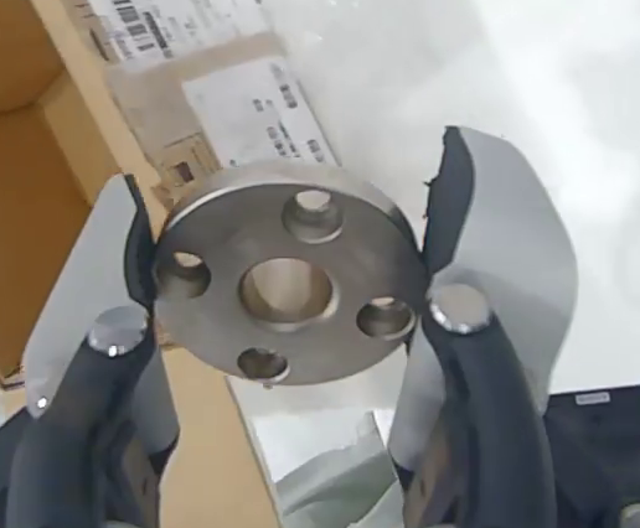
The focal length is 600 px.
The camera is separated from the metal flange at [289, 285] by 11.6cm.
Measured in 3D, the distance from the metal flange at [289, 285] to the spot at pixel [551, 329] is 5.0cm.
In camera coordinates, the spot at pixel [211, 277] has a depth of 11.8cm.
